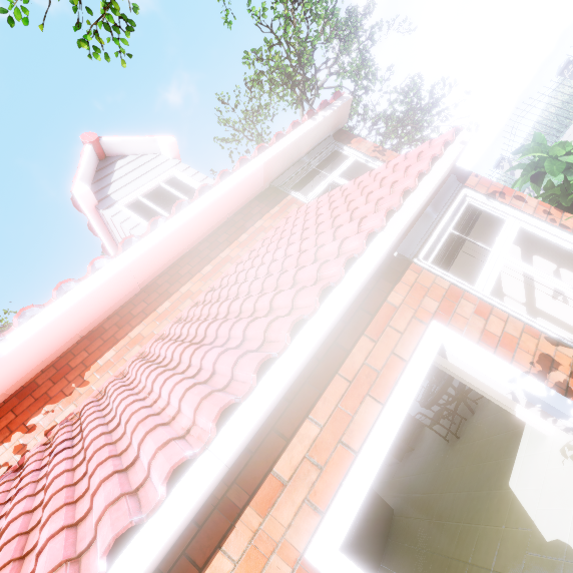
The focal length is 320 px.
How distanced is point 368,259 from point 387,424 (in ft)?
3.79

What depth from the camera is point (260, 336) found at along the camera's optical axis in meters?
2.25

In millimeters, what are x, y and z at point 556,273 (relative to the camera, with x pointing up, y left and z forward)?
(145, -3135, 3705)

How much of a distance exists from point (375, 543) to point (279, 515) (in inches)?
255

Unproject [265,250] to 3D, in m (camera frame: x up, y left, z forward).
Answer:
(0.51, 0.30, 4.66)

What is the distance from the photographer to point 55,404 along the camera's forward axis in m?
3.95

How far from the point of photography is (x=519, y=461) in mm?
4376

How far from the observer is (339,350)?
2.31 m

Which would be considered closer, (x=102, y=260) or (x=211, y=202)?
(x=102, y=260)

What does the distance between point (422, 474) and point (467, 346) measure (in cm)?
643

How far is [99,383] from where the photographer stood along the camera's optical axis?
4.13 meters

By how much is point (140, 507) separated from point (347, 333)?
161 centimetres

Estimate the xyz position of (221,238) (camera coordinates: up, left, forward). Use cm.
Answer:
(83, 113, 564)

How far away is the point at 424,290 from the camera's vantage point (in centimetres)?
266

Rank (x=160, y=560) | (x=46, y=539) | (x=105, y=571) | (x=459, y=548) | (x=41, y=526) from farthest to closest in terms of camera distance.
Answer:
(x=459, y=548) → (x=41, y=526) → (x=46, y=539) → (x=160, y=560) → (x=105, y=571)

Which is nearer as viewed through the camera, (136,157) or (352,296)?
(352,296)

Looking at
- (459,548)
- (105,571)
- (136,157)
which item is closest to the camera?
(105,571)

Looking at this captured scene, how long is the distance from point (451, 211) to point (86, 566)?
3.69 m

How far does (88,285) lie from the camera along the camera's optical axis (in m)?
4.22

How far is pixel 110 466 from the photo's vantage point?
199 centimetres

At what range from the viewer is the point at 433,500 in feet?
19.6

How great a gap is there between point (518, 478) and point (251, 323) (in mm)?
4390

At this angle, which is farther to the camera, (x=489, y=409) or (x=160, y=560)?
(x=489, y=409)
